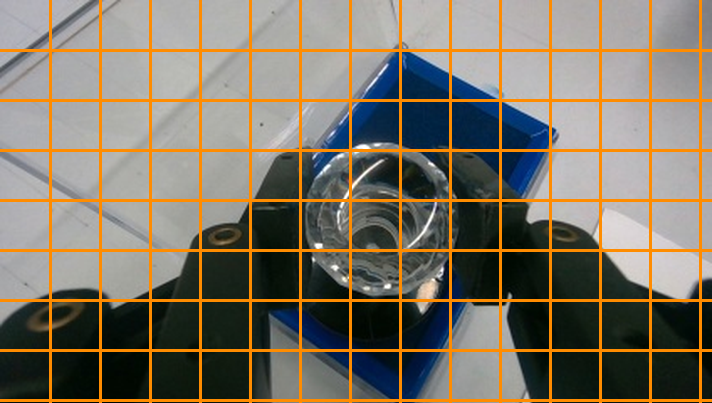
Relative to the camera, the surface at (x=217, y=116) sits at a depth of eighteen centimetres.
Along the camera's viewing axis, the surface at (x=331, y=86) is nineteen centimetres out.
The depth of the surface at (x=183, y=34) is nineteen centimetres.
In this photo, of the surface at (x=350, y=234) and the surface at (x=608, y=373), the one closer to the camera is the surface at (x=608, y=373).
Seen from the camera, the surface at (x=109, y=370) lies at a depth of six centimetres.
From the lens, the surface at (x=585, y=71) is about twenty centimetres away.
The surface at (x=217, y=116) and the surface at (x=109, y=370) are fourteen centimetres apart.
